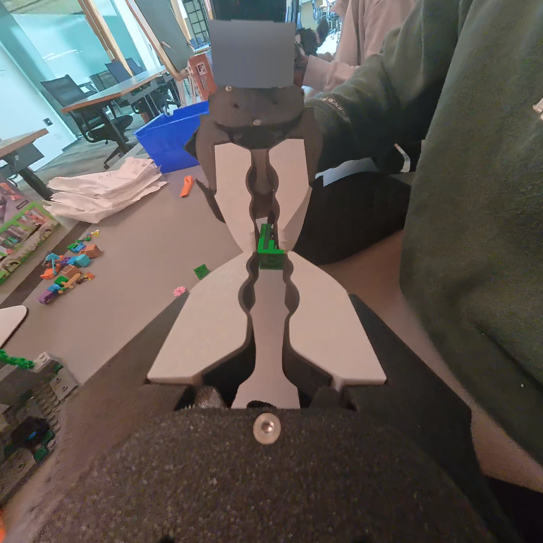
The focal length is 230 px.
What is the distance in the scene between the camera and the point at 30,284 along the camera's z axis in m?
0.377

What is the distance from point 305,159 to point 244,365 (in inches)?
5.70

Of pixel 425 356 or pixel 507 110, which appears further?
pixel 425 356

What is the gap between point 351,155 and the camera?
326 mm

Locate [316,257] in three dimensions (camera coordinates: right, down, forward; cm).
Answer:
(5.1, -1.6, 26.1)

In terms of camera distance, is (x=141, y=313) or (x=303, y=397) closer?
(x=303, y=397)

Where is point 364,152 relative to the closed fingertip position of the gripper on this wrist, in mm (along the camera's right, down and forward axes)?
(136, -164, 187)

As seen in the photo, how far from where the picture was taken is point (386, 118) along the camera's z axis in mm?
300

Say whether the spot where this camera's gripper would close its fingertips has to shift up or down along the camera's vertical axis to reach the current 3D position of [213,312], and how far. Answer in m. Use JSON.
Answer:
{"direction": "down", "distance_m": 0.024}

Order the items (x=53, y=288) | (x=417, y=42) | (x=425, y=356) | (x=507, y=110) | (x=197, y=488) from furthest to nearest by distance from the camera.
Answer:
(x=53, y=288), (x=417, y=42), (x=425, y=356), (x=507, y=110), (x=197, y=488)

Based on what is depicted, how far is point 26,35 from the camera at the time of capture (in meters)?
3.782

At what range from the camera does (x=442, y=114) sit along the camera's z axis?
0.569 ft

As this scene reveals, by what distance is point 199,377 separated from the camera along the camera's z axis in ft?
0.206

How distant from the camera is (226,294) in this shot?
93 mm

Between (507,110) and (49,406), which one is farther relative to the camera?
(49,406)

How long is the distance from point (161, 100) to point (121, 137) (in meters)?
1.529

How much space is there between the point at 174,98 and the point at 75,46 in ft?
5.958

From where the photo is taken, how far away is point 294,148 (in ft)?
0.540

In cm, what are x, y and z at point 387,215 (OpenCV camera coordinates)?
(13.6, -6.5, 26.6)

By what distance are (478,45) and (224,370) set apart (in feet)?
0.818

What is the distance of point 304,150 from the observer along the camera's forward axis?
0.164 meters

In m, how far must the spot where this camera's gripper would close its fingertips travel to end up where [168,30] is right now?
1.160

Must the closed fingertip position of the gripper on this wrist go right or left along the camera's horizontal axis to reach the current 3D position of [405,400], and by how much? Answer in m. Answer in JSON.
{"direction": "right", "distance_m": 0.036}

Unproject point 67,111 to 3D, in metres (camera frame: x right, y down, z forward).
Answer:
(-2.293, -1.794, 2.556)

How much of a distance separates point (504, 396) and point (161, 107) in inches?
201.38

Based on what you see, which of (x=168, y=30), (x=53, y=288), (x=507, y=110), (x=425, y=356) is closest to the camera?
(x=507, y=110)

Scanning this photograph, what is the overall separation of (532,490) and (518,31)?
0.252 m
